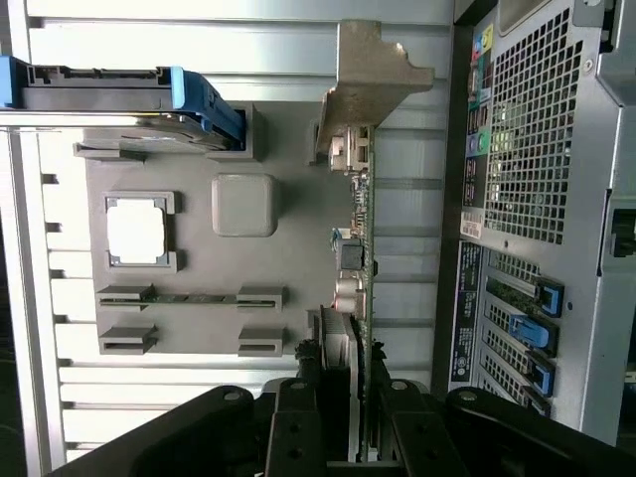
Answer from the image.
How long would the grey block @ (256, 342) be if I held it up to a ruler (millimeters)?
35 mm
